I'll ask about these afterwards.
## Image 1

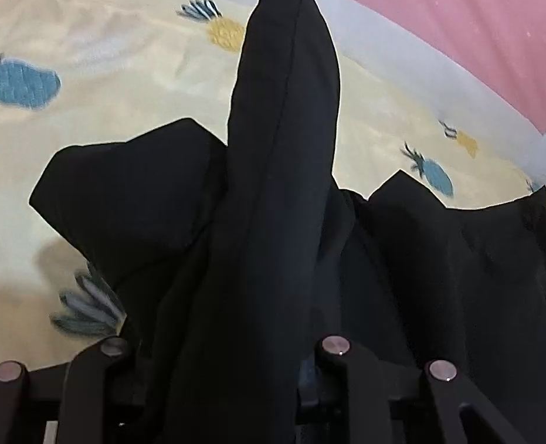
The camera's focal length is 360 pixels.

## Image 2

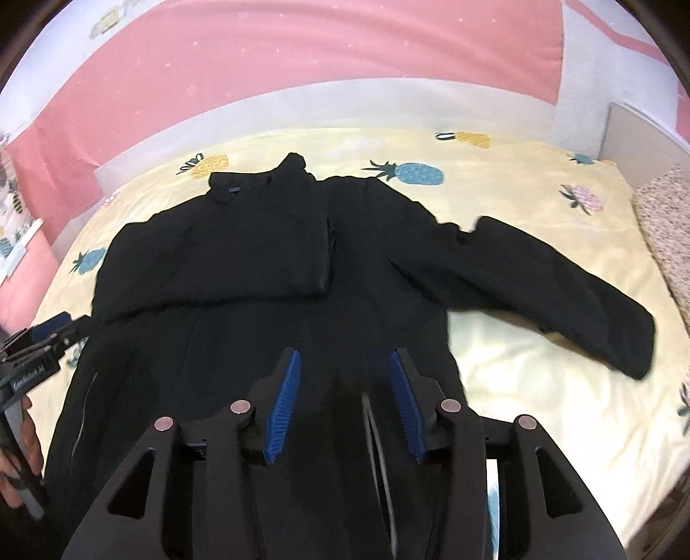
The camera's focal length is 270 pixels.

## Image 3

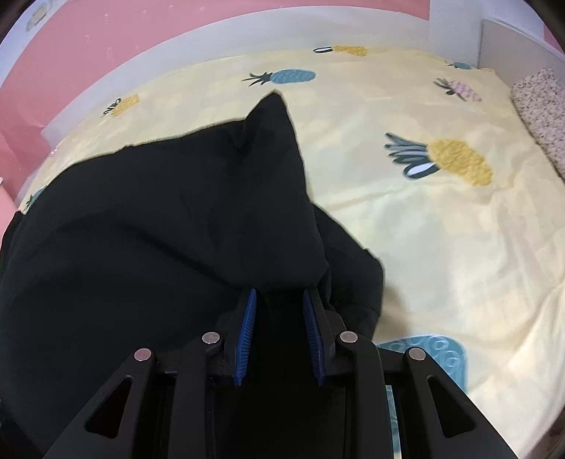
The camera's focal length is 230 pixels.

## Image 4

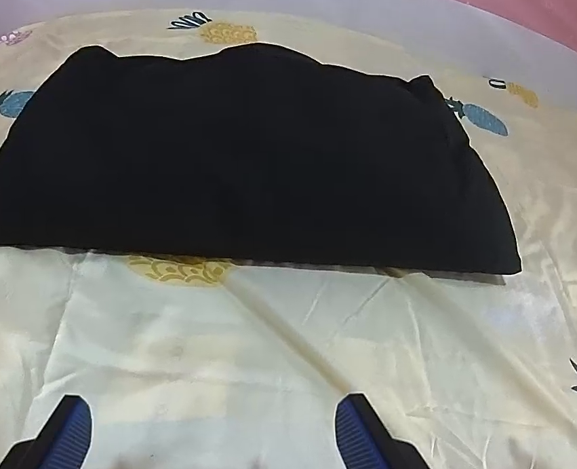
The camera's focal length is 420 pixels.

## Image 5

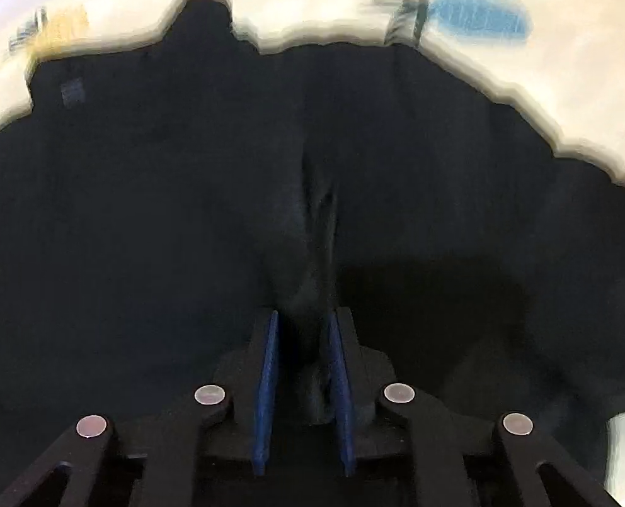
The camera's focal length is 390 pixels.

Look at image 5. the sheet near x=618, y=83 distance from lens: 244 mm.
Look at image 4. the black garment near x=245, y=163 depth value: 398 mm.
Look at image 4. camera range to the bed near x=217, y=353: 309 mm.
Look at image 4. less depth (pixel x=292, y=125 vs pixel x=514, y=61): Pixel x=292, y=125.
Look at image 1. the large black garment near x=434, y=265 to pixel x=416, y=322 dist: 28 mm.
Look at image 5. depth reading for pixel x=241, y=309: 148 mm.
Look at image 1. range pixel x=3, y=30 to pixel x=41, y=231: 352 mm.
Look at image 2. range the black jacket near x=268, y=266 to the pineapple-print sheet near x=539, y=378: 328 mm.
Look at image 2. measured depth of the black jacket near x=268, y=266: 296 mm.
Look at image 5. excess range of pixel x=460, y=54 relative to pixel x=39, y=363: 136 mm.
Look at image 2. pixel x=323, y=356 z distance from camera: 229 mm.
